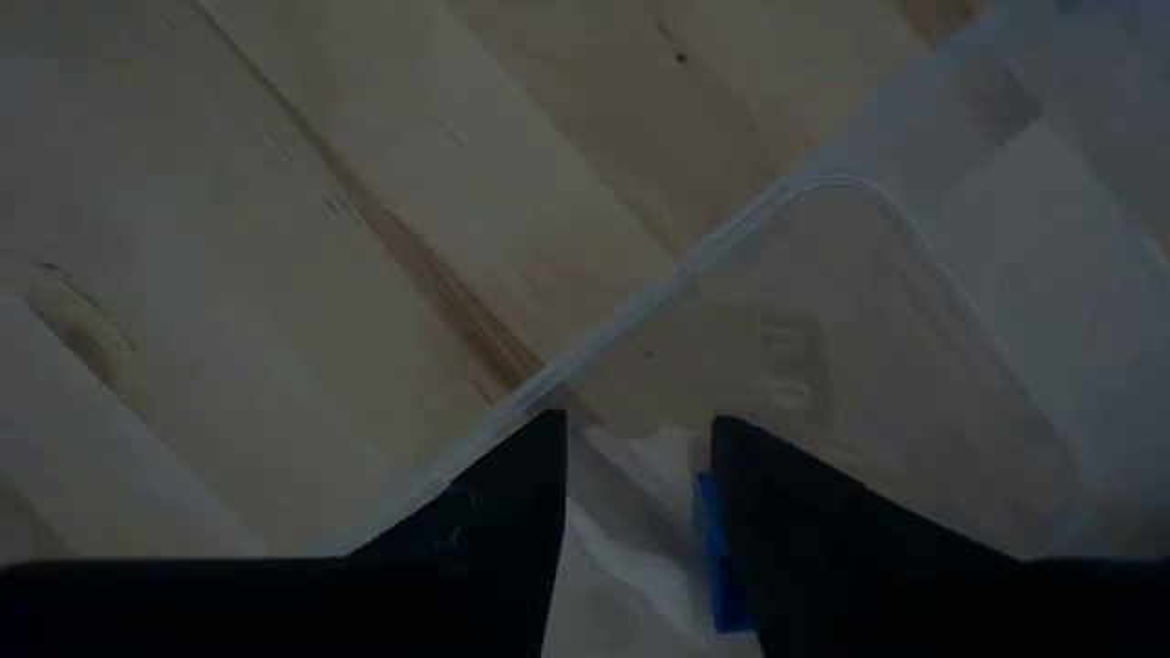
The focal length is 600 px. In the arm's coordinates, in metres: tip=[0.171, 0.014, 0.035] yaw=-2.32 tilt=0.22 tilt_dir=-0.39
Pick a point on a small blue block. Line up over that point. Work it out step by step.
Small blue block: at (728, 604)
Where the gripper would land: (645, 375)
Gap right in the picture ~ 0.023 m
Gap up in the picture ~ -0.059 m
Picture right, in the arm's axes = (cos(yaw), sin(yaw)) = (cos(-2.32), sin(-2.32)) = (-0.681, -0.732)
Picture up, in the arm's axes = (-sin(yaw), cos(yaw)) = (0.732, -0.681)
Move = gap right * picture right + gap up * picture up = 0.023 * (-0.681, -0.732) + (-0.059) * (0.732, -0.681) = (-0.059, 0.023) m
New position = tip + move = (0.171, 0.014) + (-0.059, 0.023) = (0.112, 0.037) m
Distance to move = sqrt((-0.059)**2 + 0.023**2) = 0.063 m
Lined up already (within 0.02 m)? 0.063 >= 0.02, so no
